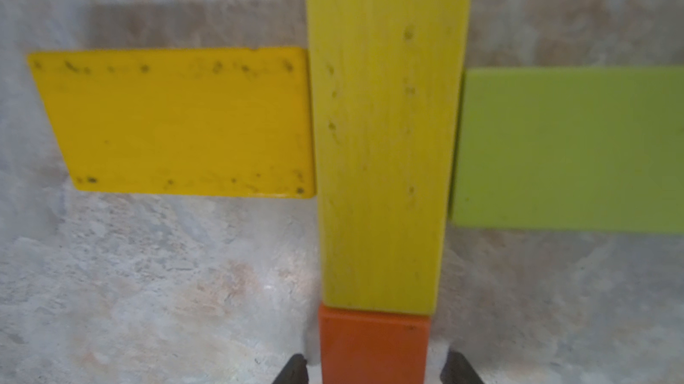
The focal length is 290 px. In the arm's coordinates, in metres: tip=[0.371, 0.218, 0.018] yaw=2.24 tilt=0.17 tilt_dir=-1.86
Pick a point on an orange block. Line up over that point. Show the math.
Orange block: pixel (373, 330)
Spot straight below the gripper: (377, 365)
Gap right in the image ≈ 0.000 m
Gap up in the image ≈ 0.028 m
Image right, in the arm's axes = (cos(yaw), sin(yaw)) = (cos(2.24), sin(2.24)) = (-0.620, 0.784)
Image up, in the arm's axes = (-sin(yaw), cos(yaw)) = (-0.784, -0.620)
Move = gap right × image right + gap up × image up = 0.000 × (-0.620, 0.784) + 0.028 × (-0.784, -0.620) = (-0.022, -0.017) m
New position = tip + move = (0.371, 0.218) + (-0.022, -0.017) = (0.349, 0.201) m
Length of the move = √((-0.022)² + (-0.017)²) = 0.028 m
Lined up already (within 0.02 m)? 0.028 ≥ 0.02, so no
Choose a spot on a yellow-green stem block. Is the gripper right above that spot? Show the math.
Yellow-green stem block: pixel (386, 130)
Spot straight below the gripper: (377, 365)
Gap right in the image ≈ 0.002 m
Gap up in the image ≈ 0.072 m
Image right, in the arm's axes = (cos(yaw), sin(yaw)) = (cos(2.24), sin(2.24)) = (-0.620, 0.784)
Image up, in the arm's axes = (-sin(yaw), cos(yaw)) = (-0.784, -0.620)
Move = gap right × image right + gap up × image up = 0.002 × (-0.620, 0.784) + 0.072 × (-0.784, -0.620) = (-0.058, -0.043) m
New position = tip + move = (0.371, 0.218) + (-0.058, -0.043) = (0.313, 0.175) m
Length of the move = √((-0.058)² + (-0.043)²) = 0.072 m
Lined up (within 0.02 m)? 0.072 ≥ 0.02, so no
